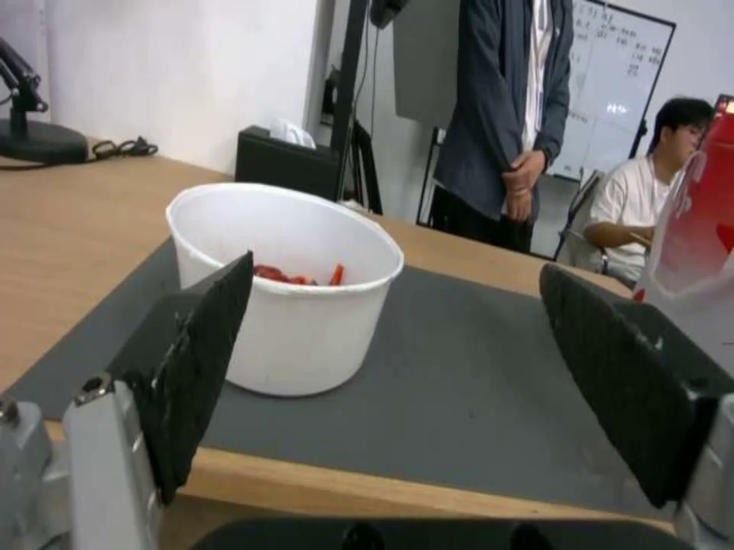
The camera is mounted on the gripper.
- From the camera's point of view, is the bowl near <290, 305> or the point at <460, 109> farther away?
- The point at <460, 109> is the more distant one.
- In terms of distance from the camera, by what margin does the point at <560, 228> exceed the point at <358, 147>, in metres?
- Just about 0.475 m.
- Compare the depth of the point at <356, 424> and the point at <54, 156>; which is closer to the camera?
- Should be the point at <356, 424>.
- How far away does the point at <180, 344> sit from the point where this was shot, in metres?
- About 0.084 m from the camera.
